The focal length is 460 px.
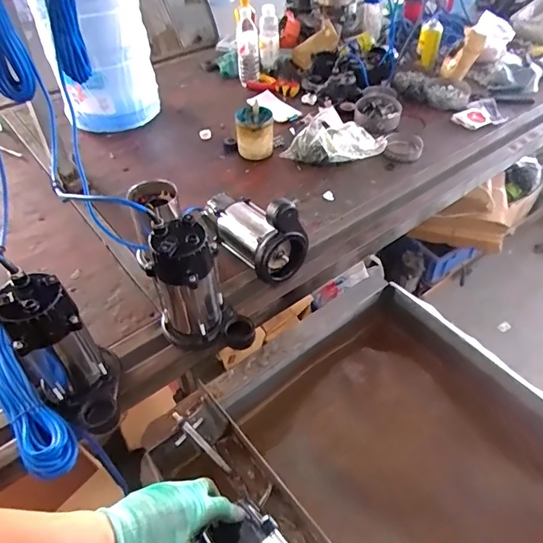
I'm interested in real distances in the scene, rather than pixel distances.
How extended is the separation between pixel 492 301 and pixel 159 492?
1.66 m

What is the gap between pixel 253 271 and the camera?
0.90 m

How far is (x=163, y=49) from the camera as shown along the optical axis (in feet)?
5.16

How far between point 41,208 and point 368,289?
0.76m

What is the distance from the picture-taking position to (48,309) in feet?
1.93

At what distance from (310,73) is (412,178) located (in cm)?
47.7

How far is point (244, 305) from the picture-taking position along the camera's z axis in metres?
0.87

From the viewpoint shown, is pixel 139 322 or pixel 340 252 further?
pixel 340 252

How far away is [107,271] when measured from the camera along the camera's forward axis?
94.3cm

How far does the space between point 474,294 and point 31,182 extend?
157.8cm

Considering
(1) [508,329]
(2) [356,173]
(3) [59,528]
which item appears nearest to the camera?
(3) [59,528]

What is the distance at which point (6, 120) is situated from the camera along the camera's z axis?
1.27 meters

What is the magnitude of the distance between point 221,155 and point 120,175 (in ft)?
0.83

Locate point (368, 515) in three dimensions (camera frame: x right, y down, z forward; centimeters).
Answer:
(16.4, 41.3, 77.2)

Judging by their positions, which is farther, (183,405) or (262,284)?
(262,284)

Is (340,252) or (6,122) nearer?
(340,252)

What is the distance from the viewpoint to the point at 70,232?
99.4cm

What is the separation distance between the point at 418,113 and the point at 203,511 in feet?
3.84

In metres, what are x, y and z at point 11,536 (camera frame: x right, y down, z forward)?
(-0.226, 0.231, 0.404)

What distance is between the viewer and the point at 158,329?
850mm

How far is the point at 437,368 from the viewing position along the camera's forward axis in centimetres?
80.1

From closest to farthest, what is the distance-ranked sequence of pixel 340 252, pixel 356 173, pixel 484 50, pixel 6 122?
pixel 340 252 → pixel 356 173 → pixel 6 122 → pixel 484 50

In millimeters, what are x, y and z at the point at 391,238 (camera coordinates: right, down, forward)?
(271, -74, 1036)
